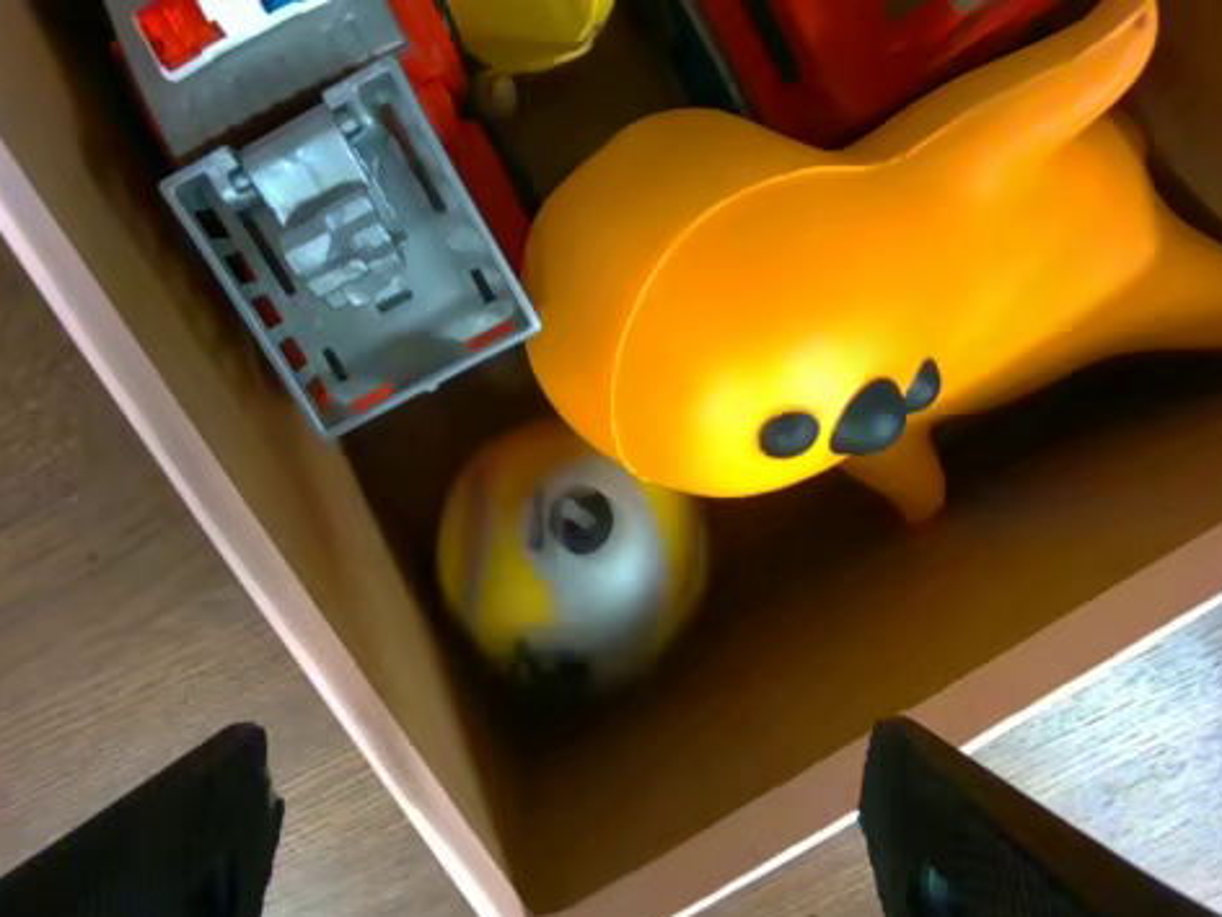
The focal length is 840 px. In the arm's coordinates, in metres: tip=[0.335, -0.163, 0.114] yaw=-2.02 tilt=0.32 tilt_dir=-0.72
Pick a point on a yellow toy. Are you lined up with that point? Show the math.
Yellow toy: at (570, 553)
Going straight down, the gripper lands at: (541, 586)
Offset right in the picture ≈ 0.007 m
Offset up in the picture ≈ 0.007 m
Picture right, in the arm's axes = (cos(yaw), sin(yaw)) = (cos(-2.02), sin(-2.02)) = (-0.434, -0.901)
Picture up, in the arm's axes = (-sin(yaw), cos(yaw)) = (0.901, -0.434)
Move = offset right × picture right + offset up × picture up = 0.007 × (-0.434, -0.901) + 0.007 × (0.901, -0.434) = (0.003, -0.009) m
Target = tip + move = (0.335, -0.163) + (0.003, -0.009) = (0.338, -0.172) m
Distance to move = √(0.003² + (-0.009)²) = 0.009 m
Lined up (within 0.02 m)? 0.009 < 0.02, so yes
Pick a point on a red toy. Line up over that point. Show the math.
Red toy: at (837, 60)
Going straight down, the gripper lands at: (541, 586)
Offset right in the picture ≈ 0.055 m
Offset up in the picture ≈ 0.099 m
Picture right, in the arm's axes = (cos(yaw), sin(yaw)) = (cos(-2.02), sin(-2.02)) = (-0.434, -0.901)
Picture up, in the arm's axes = (-sin(yaw), cos(yaw)) = (0.901, -0.434)
Move = offset right × picture right + offset up × picture up = 0.055 × (-0.434, -0.901) + 0.099 × (0.901, -0.434) = (0.065, -0.093) m
Target = tip + move = (0.335, -0.163) + (0.065, -0.093) = (0.400, -0.256) m
Distance to move = √(0.065² + (-0.093)²) = 0.113 m
Lined up before moving (within 0.02 m)? 0.113 ≥ 0.02, so no
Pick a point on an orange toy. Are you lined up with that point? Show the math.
Orange toy: at (801, 299)
Going straight down, the gripper lands at: (541, 586)
Offset right in the picture ≈ 0.036 m
Offset up in the picture ≈ 0.054 m
Picture right, in the arm's axes = (cos(yaw), sin(yaw)) = (cos(-2.02), sin(-2.02)) = (-0.434, -0.901)
Picture up, in the arm's axes = (-sin(yaw), cos(yaw)) = (0.901, -0.434)
Move = offset right × picture right + offset up × picture up = 0.036 × (-0.434, -0.901) + 0.054 × (0.901, -0.434) = (0.033, -0.056) m
Target = tip + move = (0.335, -0.163) + (0.033, -0.056) = (0.368, -0.219) m
Distance to move = √(0.033² + (-0.056)²) = 0.065 m
Lined up (within 0.02 m)? 0.065 ≥ 0.02, so no
